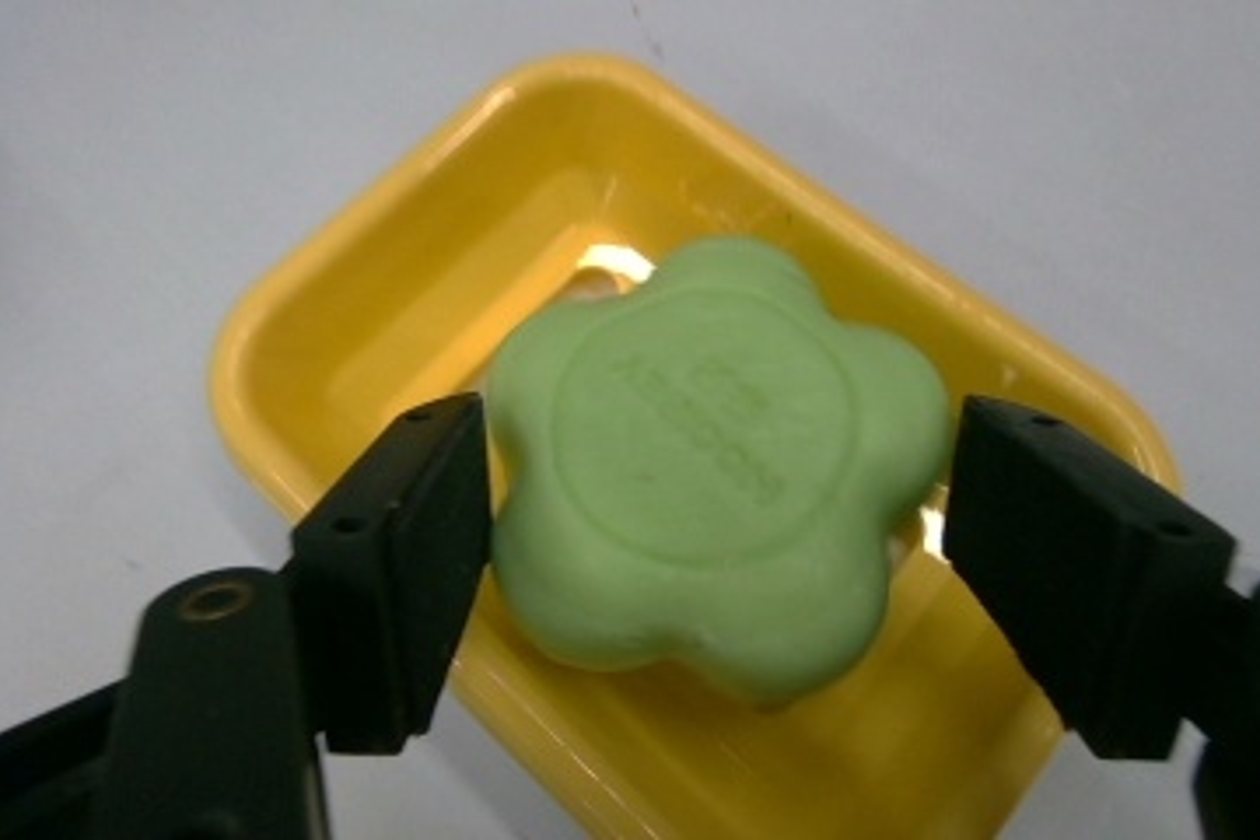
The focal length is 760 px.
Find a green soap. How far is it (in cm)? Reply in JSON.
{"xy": [708, 474], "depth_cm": 9.6}
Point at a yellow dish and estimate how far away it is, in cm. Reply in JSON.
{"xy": [348, 316], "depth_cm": 12.9}
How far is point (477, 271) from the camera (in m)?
0.144
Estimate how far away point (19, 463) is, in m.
0.148
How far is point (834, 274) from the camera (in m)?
0.124
